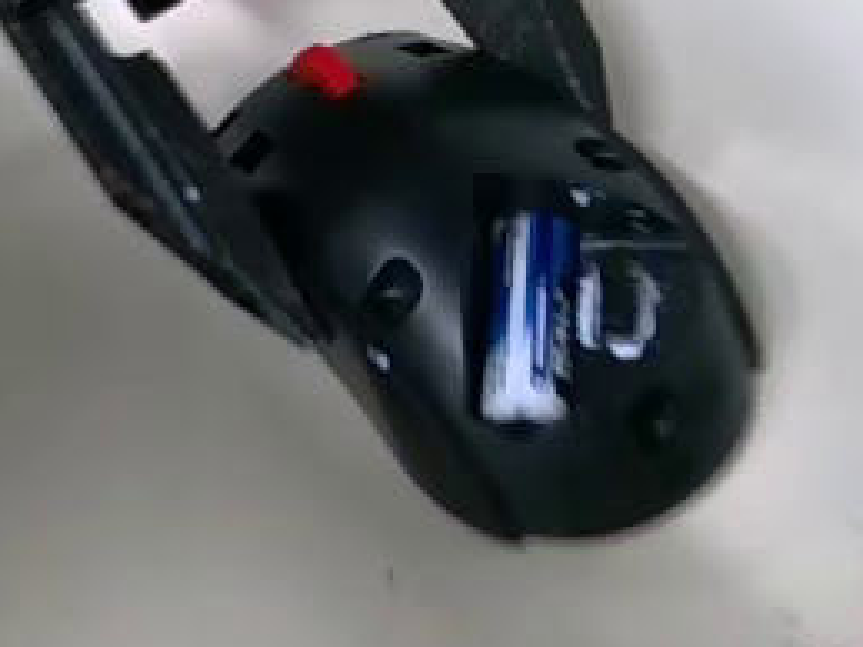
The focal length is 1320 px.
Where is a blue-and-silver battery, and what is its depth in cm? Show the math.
Position in the image: (531, 241)
Opposite edges: (523, 420), (536, 210)
Apparent size = √((536 − 523)² + (420 − 210)²) = 210 px
Actual size ≈ 3.1 cm
Depth = focal length × actual size / apparent size = 1320 × 3.1 / 210 = 19.5 cm
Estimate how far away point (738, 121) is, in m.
0.244
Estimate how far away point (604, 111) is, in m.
0.212
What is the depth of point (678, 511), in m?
0.196
